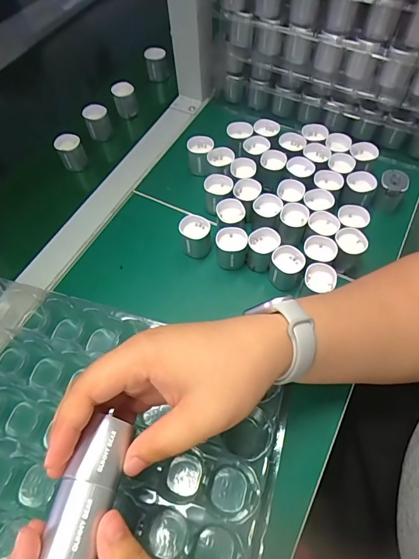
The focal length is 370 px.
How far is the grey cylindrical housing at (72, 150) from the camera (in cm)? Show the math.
Edges: (61, 134), (80, 171)
True size ≈ 5.3 cm
Size in the image = √((80 − 61)² + (171 − 134)²) = 42 px
Distance = focal length × true size / size in the image = 370 × 5.3 / 42 = 46.7 cm
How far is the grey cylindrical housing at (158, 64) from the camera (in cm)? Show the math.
Edges: (153, 46), (160, 82)
True size ≈ 5.5 cm
Size in the image = √((160 − 153)² + (82 − 46)²) = 37 px
Distance = focal length × true size / size in the image = 370 × 5.5 / 37 = 55.0 cm
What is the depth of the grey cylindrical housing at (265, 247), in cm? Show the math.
Edges: (263, 227), (263, 272)
True size ≈ 4.5 cm
Size in the image = 272 − 227 = 45 px
Distance = focal length × true size / size in the image = 370 × 4.5 / 45 = 37.0 cm
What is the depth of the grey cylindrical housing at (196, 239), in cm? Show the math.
Edges: (195, 214), (195, 259)
True size ≈ 4.6 cm
Size in the image = 259 − 214 = 45 px
Distance = focal length × true size / size in the image = 370 × 4.6 / 45 = 37.8 cm
